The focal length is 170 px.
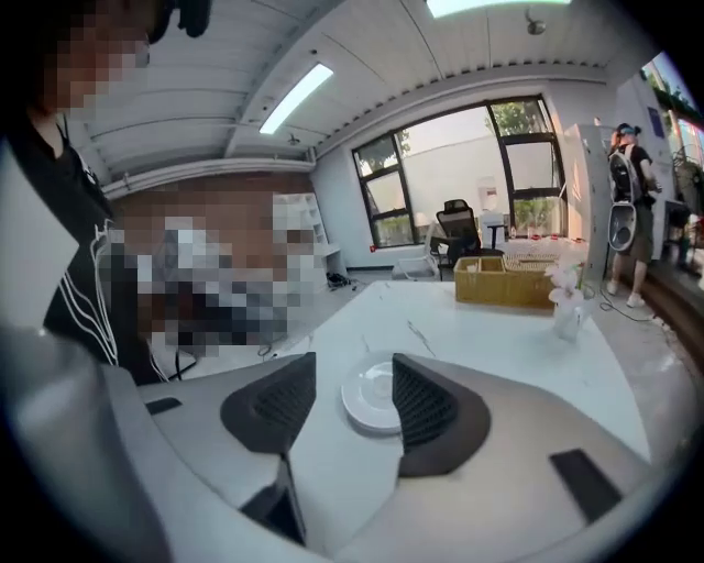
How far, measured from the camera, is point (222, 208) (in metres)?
2.268

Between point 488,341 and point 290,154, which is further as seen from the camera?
point 290,154

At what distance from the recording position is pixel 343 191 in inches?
130.52

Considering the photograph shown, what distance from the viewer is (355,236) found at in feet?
11.808

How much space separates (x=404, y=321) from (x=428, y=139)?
3272 millimetres

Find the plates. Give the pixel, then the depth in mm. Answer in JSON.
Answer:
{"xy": [369, 401], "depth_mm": 229}

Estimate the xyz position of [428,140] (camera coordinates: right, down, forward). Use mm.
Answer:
(1232, -2355, 2235)

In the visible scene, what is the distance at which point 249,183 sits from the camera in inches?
101.21

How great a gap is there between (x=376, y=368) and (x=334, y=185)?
3812 mm

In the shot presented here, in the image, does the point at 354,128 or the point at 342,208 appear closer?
the point at 354,128

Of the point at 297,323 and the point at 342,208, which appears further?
the point at 342,208

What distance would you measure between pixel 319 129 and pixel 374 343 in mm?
3635

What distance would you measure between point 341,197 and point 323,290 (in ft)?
6.697

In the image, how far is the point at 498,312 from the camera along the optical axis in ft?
1.084

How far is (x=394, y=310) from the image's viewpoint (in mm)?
483

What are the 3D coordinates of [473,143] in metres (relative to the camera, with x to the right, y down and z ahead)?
(1.843, -2.111, 1.855)

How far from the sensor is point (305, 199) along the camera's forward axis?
329.0cm

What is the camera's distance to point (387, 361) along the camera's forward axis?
301mm
